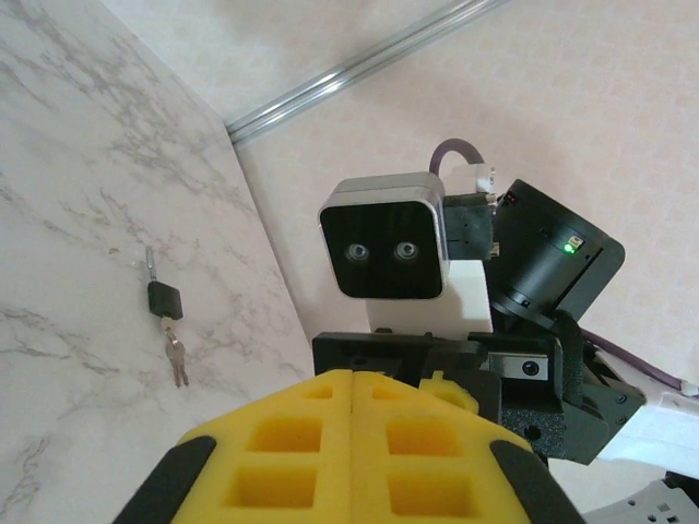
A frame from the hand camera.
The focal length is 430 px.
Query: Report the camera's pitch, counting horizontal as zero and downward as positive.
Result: 8°
